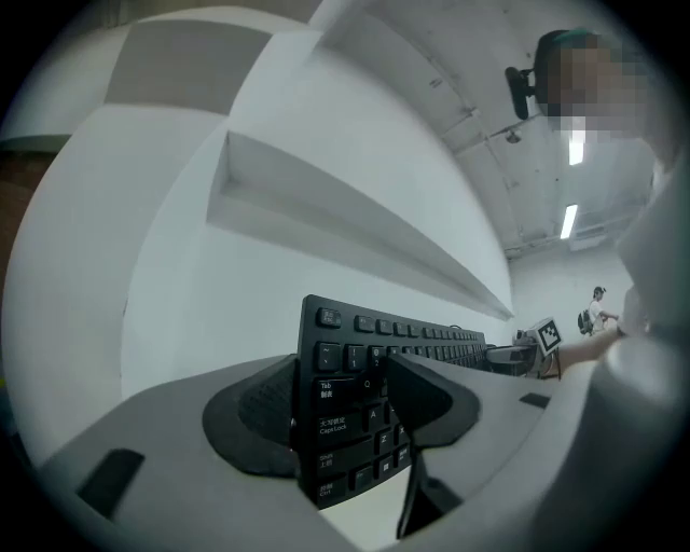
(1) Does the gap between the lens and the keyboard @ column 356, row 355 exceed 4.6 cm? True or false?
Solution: true
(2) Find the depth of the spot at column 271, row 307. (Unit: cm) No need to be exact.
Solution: 38 cm
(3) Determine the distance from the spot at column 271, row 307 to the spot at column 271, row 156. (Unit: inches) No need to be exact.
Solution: 14 in
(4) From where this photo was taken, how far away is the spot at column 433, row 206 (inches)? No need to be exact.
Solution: 27 in
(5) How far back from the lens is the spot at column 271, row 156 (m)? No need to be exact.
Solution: 0.31 m
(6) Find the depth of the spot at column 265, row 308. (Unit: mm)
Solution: 376 mm
